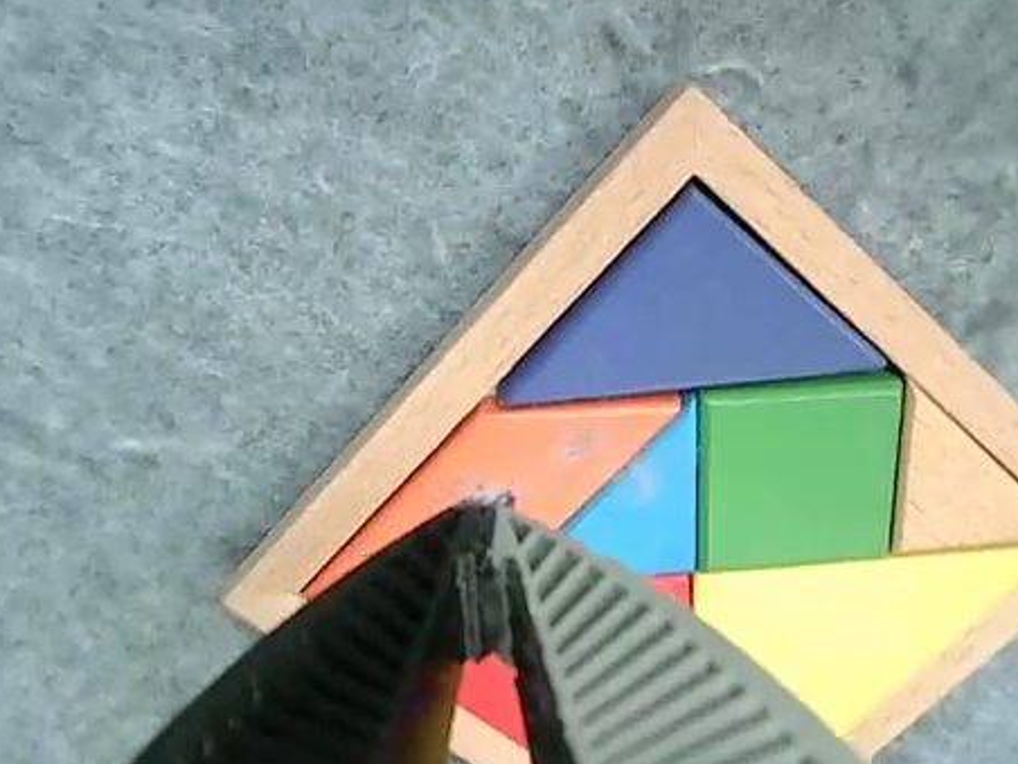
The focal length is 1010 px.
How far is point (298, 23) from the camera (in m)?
0.155
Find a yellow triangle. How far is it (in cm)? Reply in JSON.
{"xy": [845, 634], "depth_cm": 19.2}
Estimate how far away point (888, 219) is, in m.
0.173
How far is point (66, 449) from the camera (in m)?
0.178
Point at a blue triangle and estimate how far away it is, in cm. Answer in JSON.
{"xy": [694, 307], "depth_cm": 16.7}
